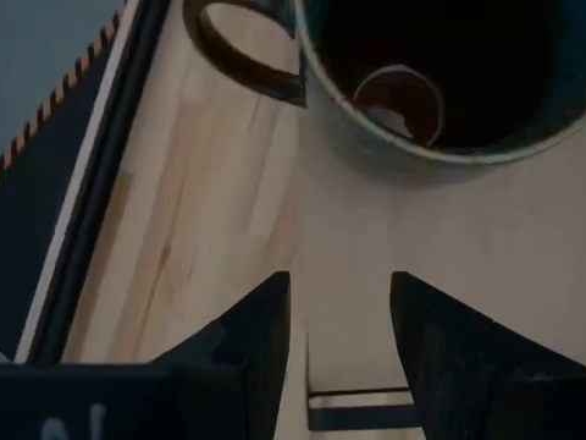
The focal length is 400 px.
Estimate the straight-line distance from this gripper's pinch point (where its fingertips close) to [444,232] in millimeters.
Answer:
127

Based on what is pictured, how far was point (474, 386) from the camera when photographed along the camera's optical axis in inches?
2.49

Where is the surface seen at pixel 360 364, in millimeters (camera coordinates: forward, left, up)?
(209, -36, -78)

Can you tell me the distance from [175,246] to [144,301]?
5.7 centimetres

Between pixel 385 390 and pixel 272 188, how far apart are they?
0.21 metres

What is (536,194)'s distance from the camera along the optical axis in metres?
0.21

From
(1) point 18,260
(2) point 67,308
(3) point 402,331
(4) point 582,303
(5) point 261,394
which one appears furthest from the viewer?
(1) point 18,260

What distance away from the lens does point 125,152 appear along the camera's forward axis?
0.38 metres

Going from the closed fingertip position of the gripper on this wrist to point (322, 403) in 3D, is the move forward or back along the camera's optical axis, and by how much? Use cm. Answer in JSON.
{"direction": "forward", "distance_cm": 8.3}

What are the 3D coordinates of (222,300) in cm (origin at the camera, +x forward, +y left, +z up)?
(36.2, 6.3, -7.3)

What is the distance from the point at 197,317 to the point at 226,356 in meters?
0.32

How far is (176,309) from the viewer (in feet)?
1.19

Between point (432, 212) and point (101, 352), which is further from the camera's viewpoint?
point (101, 352)

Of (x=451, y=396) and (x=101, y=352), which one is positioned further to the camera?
(x=101, y=352)

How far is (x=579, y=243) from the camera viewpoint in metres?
0.21

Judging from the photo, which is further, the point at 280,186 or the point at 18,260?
the point at 18,260

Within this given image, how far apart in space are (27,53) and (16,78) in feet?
0.29

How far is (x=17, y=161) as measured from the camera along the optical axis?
1.22 meters

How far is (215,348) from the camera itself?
2.55 inches

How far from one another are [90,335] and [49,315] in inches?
1.50

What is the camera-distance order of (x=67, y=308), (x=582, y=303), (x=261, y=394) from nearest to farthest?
(x=261, y=394)
(x=582, y=303)
(x=67, y=308)

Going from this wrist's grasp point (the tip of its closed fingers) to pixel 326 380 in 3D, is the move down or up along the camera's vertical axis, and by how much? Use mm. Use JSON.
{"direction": "down", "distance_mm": 66}

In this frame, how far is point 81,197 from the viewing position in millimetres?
360

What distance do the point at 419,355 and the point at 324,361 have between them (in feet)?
0.44

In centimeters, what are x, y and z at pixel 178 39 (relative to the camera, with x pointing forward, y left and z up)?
(38.8, 11.0, 17.4)

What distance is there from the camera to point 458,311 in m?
0.08

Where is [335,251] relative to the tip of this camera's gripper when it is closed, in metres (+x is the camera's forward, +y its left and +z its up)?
(0.108, -0.008, 0.003)
